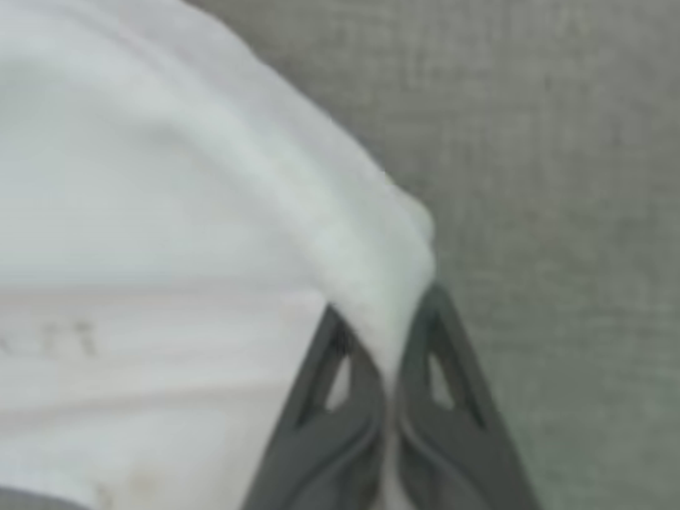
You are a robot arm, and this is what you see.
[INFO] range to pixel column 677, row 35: 13.5 centimetres.
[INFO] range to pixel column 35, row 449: 12.5 centimetres.
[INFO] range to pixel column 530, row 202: 13.3 centimetres.
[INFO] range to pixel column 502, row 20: 13.4 centimetres.
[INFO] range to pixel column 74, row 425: 12.5 centimetres.
